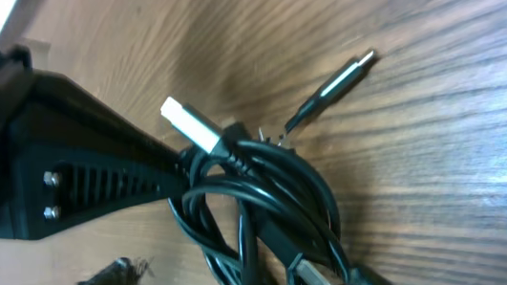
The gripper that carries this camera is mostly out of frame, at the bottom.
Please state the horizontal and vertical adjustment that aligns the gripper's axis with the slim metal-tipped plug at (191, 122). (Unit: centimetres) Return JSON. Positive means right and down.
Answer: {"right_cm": -2.4, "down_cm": -3.3}
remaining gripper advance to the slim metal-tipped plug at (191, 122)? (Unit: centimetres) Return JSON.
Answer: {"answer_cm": 5.3}
